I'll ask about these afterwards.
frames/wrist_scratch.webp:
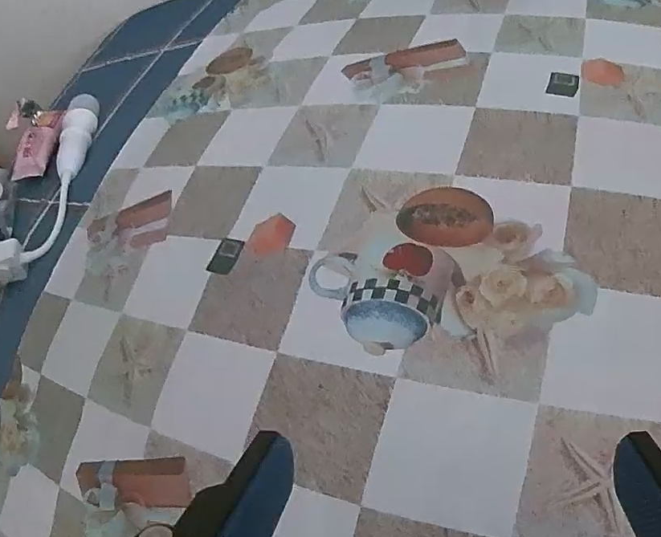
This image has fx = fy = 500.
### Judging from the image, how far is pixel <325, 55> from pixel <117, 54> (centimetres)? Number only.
37.4

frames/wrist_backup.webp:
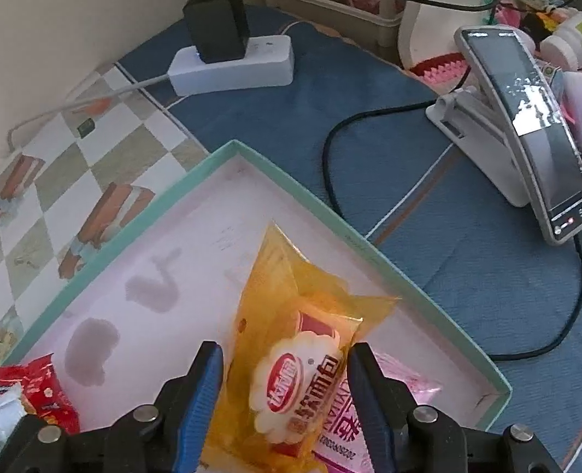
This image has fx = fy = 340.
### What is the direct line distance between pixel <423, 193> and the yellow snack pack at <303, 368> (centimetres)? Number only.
16.5

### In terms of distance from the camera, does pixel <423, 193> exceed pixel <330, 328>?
Yes

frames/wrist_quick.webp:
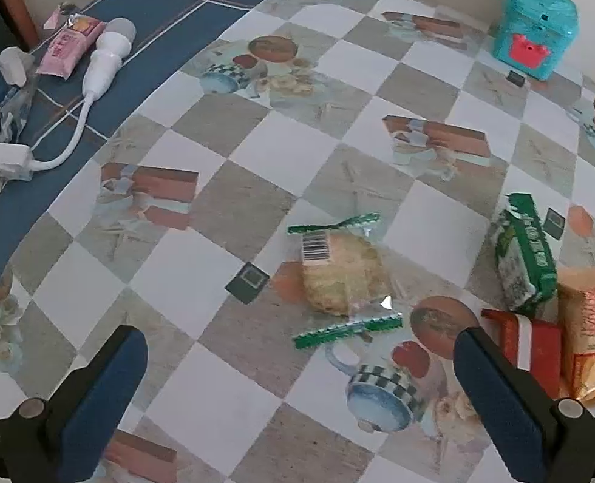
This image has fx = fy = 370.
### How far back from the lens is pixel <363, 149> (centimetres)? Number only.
28.2

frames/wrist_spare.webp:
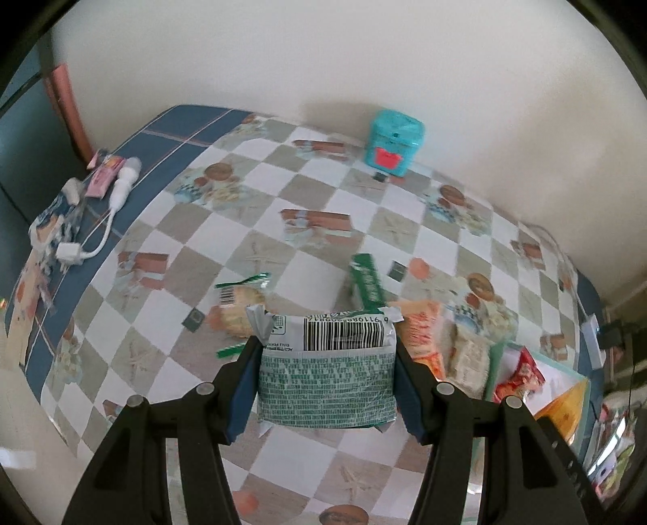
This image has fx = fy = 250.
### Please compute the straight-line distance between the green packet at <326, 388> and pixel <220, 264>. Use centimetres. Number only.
22.4

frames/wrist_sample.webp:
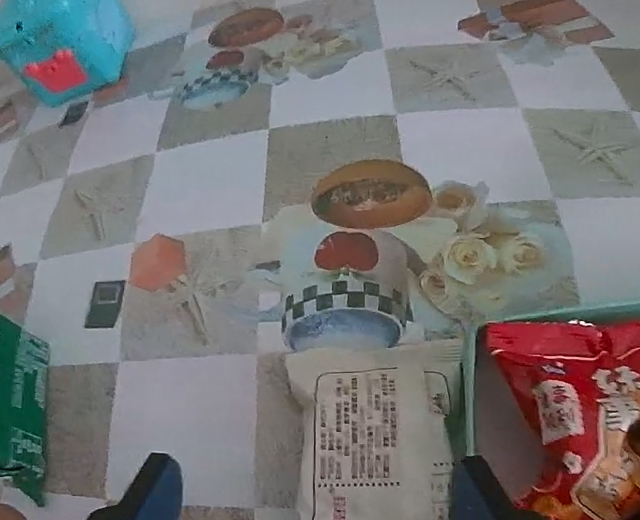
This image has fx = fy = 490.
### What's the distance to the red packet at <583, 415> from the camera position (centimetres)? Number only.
11.5

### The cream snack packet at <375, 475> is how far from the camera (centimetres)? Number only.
14.4

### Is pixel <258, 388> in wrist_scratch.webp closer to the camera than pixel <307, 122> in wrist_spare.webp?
Yes

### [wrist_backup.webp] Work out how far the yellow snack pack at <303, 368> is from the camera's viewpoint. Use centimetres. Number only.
10.0

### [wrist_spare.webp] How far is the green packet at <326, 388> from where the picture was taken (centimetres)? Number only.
9.5

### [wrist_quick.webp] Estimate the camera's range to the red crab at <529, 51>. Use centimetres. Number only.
29.0

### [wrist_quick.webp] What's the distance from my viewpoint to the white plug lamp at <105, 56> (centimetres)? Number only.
31.1

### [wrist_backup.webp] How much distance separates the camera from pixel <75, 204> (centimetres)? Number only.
25.6

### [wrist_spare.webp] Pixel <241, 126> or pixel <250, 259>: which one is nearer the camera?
pixel <250, 259>

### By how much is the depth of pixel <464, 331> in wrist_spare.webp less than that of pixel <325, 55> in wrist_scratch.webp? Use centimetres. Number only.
12.7

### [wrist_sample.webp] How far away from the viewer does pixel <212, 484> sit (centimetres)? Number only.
16.8

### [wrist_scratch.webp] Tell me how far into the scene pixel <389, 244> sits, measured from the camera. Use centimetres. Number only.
26.3

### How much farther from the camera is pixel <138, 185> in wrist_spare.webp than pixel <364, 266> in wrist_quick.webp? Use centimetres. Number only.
9.6

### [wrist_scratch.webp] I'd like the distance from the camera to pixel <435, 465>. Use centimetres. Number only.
19.5

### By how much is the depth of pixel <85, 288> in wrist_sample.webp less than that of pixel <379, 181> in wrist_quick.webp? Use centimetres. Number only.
4.3

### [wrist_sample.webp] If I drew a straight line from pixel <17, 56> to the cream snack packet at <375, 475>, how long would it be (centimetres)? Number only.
32.9

